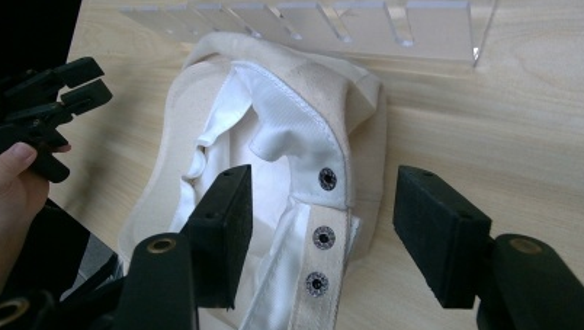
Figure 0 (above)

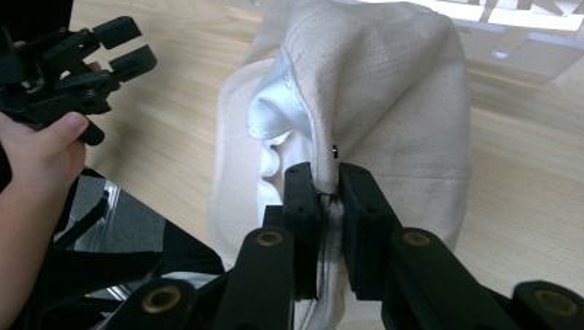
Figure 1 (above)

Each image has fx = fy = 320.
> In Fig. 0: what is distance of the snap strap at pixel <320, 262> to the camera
13.3 cm
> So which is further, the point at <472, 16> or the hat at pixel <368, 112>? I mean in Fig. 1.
the point at <472, 16>
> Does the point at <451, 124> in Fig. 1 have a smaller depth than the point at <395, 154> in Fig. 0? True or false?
true
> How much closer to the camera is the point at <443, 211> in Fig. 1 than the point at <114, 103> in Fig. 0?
24.6 cm
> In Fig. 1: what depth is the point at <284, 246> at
7.1 cm
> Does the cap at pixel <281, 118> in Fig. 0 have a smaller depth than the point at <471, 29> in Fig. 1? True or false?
true
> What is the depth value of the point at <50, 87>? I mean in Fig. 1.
28.0 cm
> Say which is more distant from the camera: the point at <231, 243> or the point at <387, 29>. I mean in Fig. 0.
the point at <387, 29>
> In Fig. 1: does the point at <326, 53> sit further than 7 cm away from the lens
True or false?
true
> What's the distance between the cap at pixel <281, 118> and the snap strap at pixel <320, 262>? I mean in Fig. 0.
6.5 cm
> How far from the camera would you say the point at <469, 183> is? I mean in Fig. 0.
18.0 cm
